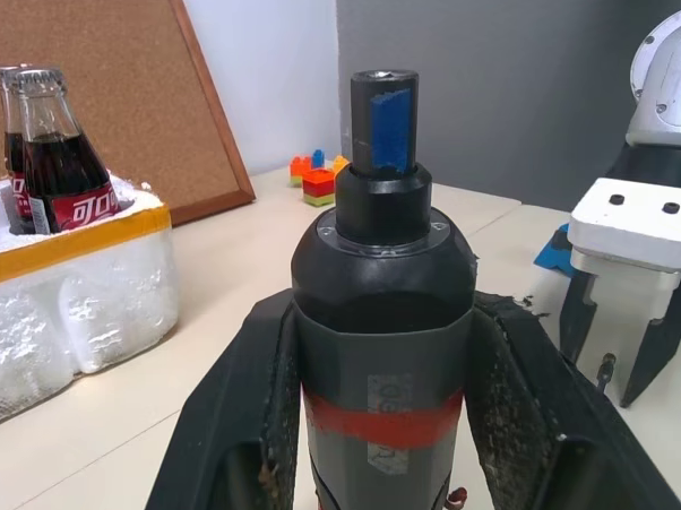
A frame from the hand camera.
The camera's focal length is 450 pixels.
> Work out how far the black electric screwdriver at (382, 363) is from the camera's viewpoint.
7.5 cm
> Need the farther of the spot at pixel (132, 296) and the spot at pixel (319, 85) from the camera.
the spot at pixel (319, 85)
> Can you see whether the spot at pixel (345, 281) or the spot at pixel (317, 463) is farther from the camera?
the spot at pixel (317, 463)
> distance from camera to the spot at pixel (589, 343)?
24.6 cm
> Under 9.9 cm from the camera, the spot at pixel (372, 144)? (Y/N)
Y
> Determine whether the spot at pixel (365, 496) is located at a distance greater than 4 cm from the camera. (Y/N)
Y
